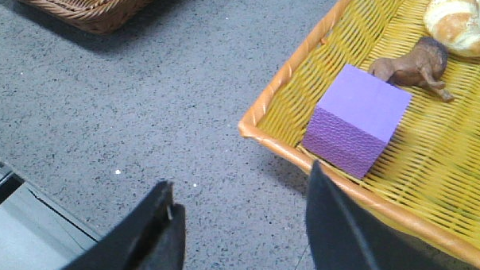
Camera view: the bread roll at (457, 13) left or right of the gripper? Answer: Right.
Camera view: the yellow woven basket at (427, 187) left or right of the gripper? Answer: Right.
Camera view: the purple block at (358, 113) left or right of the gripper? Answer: Right.
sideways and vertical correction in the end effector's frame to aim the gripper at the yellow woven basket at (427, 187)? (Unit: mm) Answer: 160 millimeters right, 118 millimeters down.
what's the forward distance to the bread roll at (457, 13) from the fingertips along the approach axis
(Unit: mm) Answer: About 324 millimeters.
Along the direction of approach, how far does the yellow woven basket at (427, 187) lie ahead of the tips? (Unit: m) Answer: About 0.193 meters.
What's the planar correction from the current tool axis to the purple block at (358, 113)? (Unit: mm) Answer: 93 millimeters right, 47 millimeters down.
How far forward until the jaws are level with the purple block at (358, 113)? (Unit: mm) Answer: About 187 millimeters.
